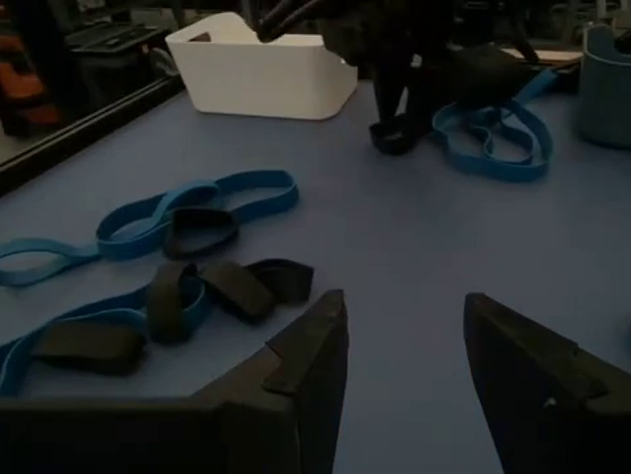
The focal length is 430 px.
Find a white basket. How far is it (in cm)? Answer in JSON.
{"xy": [281, 78], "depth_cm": 43.8}
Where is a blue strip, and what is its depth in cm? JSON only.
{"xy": [129, 236], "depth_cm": 30.9}
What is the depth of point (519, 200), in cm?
33.8
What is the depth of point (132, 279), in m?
0.279
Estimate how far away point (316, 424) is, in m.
0.071
